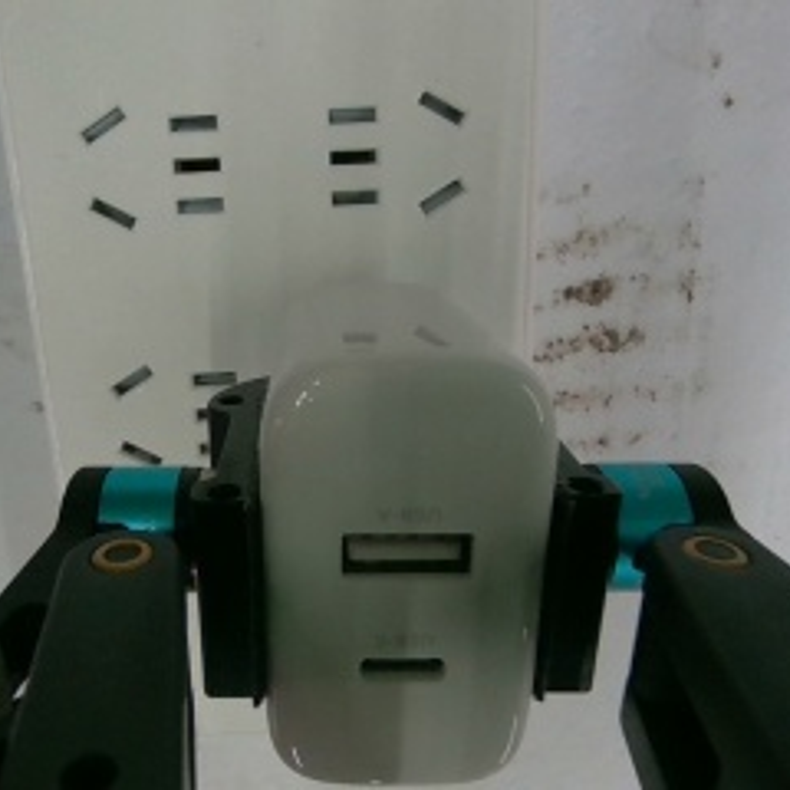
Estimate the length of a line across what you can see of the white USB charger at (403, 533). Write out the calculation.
Real span ≈ 2.9 cm
Endpoints: (268, 533), (544, 533)
Span in the image = 544 - 268 = 276 px
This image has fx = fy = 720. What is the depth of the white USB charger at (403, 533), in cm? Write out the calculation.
Distance = focal length × real span / span in the image = 720 × 2.9 / 276 = 7.6 cm
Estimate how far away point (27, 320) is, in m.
0.15
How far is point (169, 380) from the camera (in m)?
0.12
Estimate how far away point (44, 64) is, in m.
0.11
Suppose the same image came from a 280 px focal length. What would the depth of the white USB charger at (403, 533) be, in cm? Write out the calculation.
Distance = focal length × real span / span in the image = 280 × 2.9 / 276 = 2.9 cm
